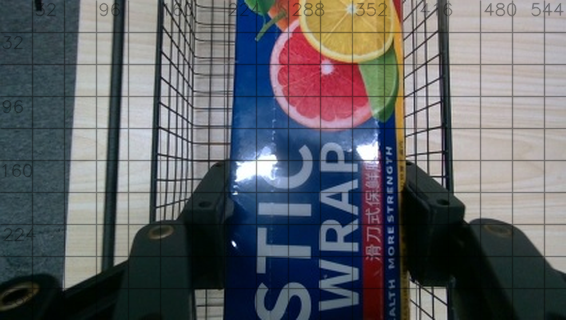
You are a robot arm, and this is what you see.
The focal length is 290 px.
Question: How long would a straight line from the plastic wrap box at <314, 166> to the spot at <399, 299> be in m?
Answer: approximately 0.035 meters

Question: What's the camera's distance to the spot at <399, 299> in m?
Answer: approximately 0.064 meters

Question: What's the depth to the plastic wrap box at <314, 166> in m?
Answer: approximately 0.068 meters

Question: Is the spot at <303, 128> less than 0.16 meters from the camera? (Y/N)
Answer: Y

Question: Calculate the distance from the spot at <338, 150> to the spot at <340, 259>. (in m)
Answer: approximately 0.025 meters

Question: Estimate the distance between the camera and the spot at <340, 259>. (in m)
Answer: approximately 0.064 meters

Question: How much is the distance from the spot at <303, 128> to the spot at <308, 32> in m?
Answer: approximately 0.025 meters

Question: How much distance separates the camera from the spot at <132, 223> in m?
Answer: approximately 0.205 meters

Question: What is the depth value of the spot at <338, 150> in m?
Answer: approximately 0.068 meters

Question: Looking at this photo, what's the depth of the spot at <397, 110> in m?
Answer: approximately 0.070 meters

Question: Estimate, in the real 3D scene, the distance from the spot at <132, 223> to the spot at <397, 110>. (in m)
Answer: approximately 0.199 meters

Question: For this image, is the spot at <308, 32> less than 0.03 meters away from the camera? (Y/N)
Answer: N

